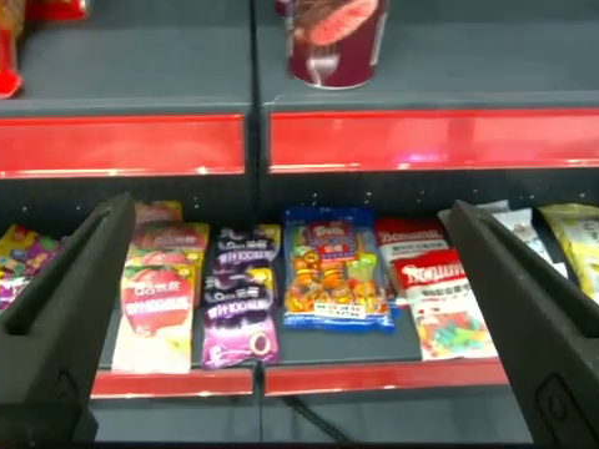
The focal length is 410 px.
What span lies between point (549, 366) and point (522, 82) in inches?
10.75

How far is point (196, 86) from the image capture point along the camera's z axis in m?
0.28

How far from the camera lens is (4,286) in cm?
58.6

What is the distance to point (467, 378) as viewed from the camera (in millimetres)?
597

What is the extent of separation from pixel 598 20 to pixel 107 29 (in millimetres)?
452

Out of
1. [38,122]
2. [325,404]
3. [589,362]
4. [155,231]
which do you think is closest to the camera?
[589,362]

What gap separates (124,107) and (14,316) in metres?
0.21

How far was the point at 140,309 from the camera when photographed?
0.56m

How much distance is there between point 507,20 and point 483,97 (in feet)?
0.57

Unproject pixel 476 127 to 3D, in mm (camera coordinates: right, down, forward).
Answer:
(116, -63, 278)

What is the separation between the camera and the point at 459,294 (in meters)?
0.62

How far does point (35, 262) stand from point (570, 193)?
96.8cm

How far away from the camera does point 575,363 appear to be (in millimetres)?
80

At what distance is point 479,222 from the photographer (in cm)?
11.7

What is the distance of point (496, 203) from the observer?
0.78 metres

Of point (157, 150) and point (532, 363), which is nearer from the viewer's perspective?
point (532, 363)

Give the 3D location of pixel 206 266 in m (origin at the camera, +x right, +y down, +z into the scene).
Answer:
(-0.151, 0.069, 0.647)

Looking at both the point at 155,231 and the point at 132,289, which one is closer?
the point at 132,289

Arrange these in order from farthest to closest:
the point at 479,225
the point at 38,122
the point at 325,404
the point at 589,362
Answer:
1. the point at 325,404
2. the point at 38,122
3. the point at 479,225
4. the point at 589,362

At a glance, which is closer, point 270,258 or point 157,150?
point 157,150

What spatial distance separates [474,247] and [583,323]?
3.4 centimetres

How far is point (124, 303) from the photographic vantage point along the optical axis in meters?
0.57

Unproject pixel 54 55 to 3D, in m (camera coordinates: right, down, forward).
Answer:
(-0.194, -0.134, 0.307)
